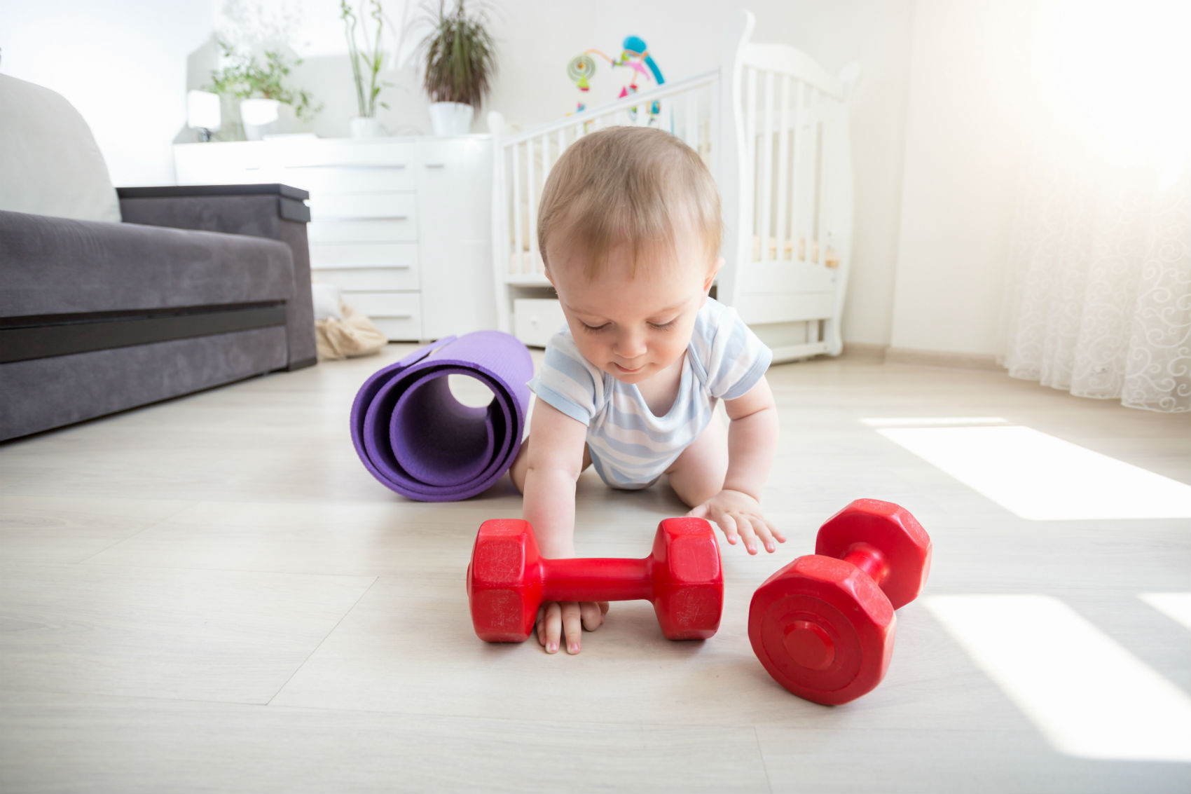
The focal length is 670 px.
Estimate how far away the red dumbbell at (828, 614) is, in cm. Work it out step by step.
Edges: (772, 678), (924, 527)
True span ≈ 14.8 cm
Span in the image = √((924 − 772)² + (678 − 527)²) = 214 px
Distance from the camera = focal length × true span / span in the image = 670 × 14.8 / 214 = 46.3 cm
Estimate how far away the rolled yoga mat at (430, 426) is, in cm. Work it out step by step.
Edges: (350, 415), (526, 415)
True span ≈ 25.1 cm
Span in the image = 526 − 350 = 176 px
Distance from the camera = focal length × true span / span in the image = 670 × 25.1 / 176 = 95.6 cm
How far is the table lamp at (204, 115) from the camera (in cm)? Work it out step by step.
Edges: (203, 90), (203, 141)
True span ≈ 24.1 cm
Span in the image = 141 − 90 = 51 px
Distance from the camera = focal length × true span / span in the image = 670 × 24.1 / 51 = 316.6 cm
